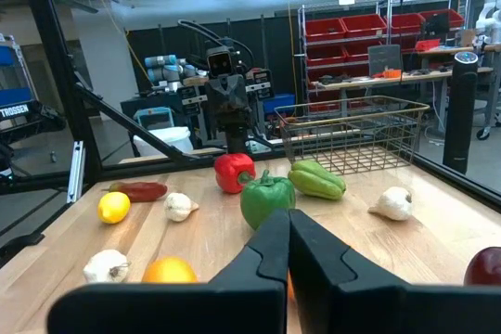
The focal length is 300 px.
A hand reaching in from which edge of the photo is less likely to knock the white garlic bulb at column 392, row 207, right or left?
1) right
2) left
2)

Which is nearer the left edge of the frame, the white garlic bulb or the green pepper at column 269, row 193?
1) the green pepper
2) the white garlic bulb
1)

